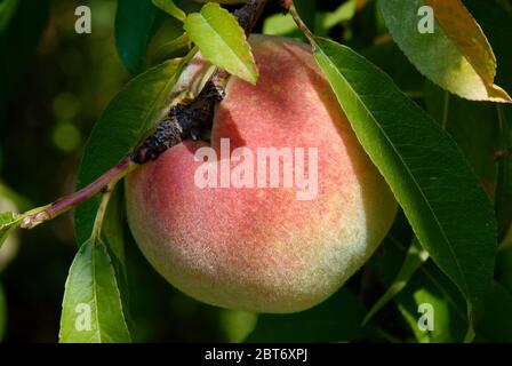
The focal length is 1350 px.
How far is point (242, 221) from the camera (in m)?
0.346
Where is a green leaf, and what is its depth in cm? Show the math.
Position in the image: (417, 169)
Edge pixels: (324, 39), (490, 281)
Size in pixels = √((490 - 324)² + (281 - 39)²) = 293 px
Physical size ≈ 7.7 cm
Distance = focal length · physical size / size in pixels = 1350 · 7.7 / 293 = 35.5 cm
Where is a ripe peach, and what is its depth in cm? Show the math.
Position in the image: (265, 219)
Edge pixels: (192, 296), (336, 102)
Size in pixels = √((336 - 192)² + (296 - 102)²) = 242 px
Physical size ≈ 6.3 cm
Distance = focal length · physical size / size in pixels = 1350 · 6.3 / 242 = 35.1 cm
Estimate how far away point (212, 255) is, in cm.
35.1
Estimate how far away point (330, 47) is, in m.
0.357
